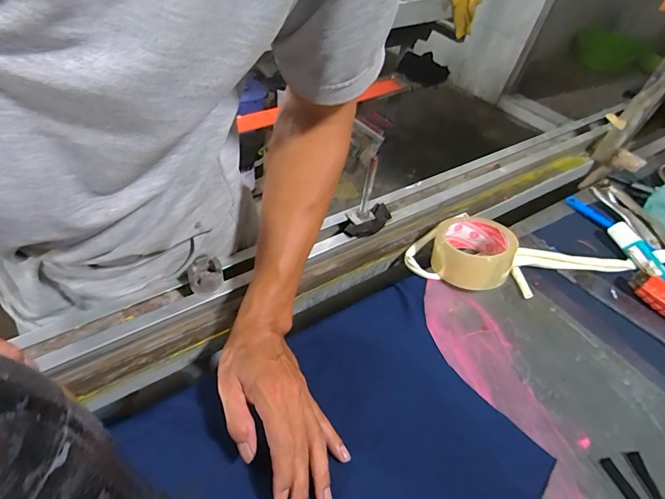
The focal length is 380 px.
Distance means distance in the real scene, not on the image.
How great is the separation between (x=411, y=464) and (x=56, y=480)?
0.974ft

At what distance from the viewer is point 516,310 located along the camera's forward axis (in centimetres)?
49.3

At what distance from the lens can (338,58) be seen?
0.883 feet

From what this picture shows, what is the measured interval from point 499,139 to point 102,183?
2079mm

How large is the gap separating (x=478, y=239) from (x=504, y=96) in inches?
88.37

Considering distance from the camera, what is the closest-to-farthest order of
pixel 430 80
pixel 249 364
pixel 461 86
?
1. pixel 249 364
2. pixel 430 80
3. pixel 461 86

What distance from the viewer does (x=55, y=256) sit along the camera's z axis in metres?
0.311

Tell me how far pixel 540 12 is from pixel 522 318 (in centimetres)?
213.0

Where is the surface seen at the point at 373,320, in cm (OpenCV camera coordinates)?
(4.5, 8.0, 43.9)

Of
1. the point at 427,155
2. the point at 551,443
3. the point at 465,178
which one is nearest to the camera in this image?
the point at 551,443

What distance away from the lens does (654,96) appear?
617mm

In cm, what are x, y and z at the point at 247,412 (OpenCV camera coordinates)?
(-7.5, 14.2, 32.7)

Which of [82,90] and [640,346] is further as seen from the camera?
[640,346]

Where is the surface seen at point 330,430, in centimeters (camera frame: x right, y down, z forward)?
(-0.4, 17.0, 36.0)

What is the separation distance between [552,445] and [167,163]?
0.439 meters

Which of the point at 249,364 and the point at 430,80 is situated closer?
the point at 249,364

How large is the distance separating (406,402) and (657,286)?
14.36 inches

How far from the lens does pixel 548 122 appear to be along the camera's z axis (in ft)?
7.500

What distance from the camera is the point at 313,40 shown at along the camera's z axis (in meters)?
0.248

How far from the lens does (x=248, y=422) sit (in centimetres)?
32.3

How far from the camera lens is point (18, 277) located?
367 millimetres

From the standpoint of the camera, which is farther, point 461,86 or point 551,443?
point 461,86

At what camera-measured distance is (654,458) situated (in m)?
0.391
